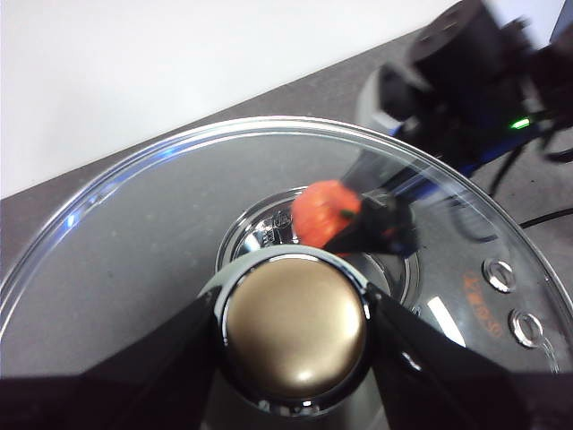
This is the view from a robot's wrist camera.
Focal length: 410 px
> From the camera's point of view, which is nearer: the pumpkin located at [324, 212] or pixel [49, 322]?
pumpkin located at [324, 212]
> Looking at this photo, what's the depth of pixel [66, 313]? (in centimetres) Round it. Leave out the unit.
57
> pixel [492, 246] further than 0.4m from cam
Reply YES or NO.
NO.
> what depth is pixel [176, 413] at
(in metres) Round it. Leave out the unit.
0.09
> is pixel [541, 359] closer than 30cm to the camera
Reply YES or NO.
YES.
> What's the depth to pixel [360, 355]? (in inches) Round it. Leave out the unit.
4
